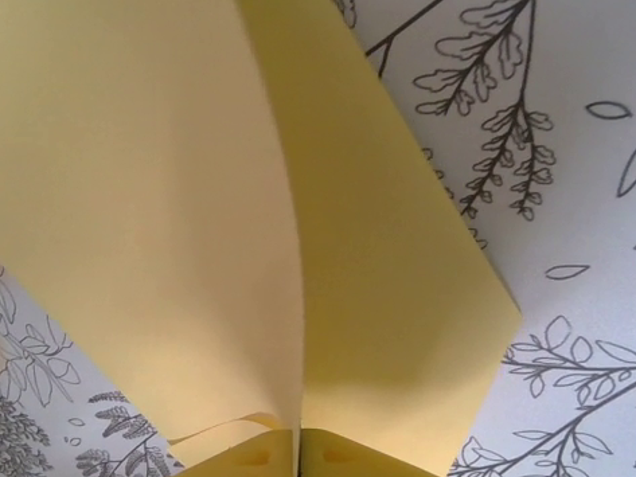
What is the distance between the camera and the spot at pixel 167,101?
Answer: 0.083 m
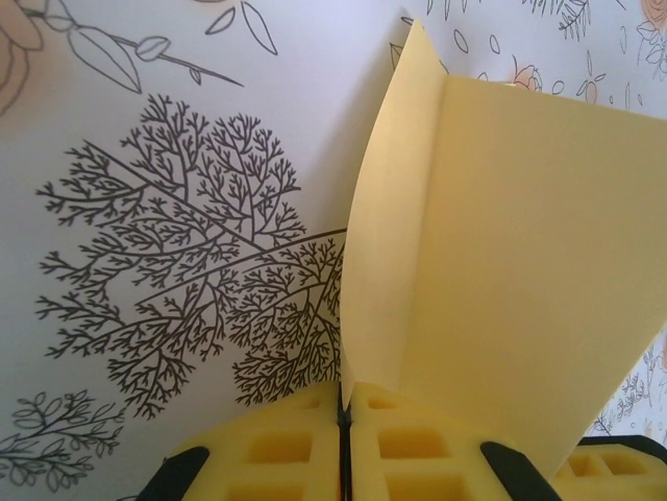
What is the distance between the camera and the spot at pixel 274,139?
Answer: 0.084 m
